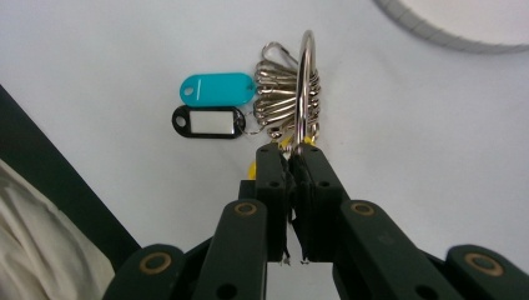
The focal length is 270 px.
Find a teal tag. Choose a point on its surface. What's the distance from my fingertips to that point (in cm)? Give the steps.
Where the fingertips would meet: pixel (285, 165), depth ≈ 11.2 cm
Teal tag: pixel (222, 89), depth ≈ 16.6 cm
Forward = object depth − fingertip depth = 16.6 − 11.2 = 5.4 cm
Right of the fingertips ≈ -3.4 cm
Down from the fingertips ≈ -4.3 cm
Total distance = √(forward² + right² + down²) = √(5.4² + (-3.4)² + (-4.3)²) = 7.7 cm
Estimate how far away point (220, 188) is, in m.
0.184
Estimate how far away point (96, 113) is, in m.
0.187
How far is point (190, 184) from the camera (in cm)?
18.6
